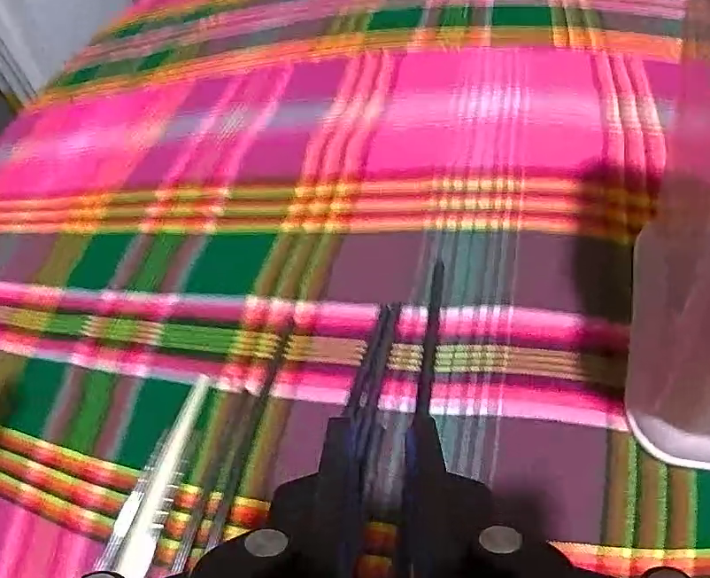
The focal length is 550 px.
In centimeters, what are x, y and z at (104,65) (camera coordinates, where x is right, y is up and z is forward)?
(-22.1, 19.7, 41.5)

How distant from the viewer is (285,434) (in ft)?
0.586

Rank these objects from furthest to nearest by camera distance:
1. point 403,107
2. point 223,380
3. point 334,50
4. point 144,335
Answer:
point 334,50
point 403,107
point 144,335
point 223,380

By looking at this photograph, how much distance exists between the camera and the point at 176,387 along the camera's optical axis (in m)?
0.200

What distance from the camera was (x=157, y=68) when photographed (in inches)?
14.78

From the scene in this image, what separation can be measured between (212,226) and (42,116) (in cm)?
27.2

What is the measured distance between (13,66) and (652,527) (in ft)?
4.730

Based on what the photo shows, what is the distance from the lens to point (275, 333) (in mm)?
203

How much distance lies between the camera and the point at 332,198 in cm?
23.9

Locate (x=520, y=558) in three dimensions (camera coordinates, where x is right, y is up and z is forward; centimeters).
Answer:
(2.5, -4.1, 7.3)

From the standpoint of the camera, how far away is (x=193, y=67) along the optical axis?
357 mm

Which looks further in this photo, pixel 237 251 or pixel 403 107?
pixel 403 107

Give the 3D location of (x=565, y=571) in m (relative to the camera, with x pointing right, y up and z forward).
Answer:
(0.031, -0.042, 0.070)

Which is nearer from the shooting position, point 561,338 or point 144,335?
point 561,338

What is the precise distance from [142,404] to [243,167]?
0.130m

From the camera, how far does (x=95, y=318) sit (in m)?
0.233

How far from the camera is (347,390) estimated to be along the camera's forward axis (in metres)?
0.183

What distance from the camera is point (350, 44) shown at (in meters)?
0.320

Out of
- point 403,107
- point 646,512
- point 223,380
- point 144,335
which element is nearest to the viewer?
point 646,512

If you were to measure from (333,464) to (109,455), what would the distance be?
0.431 feet

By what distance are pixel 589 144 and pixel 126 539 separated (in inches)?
9.74

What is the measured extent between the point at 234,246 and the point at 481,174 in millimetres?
112

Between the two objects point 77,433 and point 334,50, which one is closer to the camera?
point 77,433
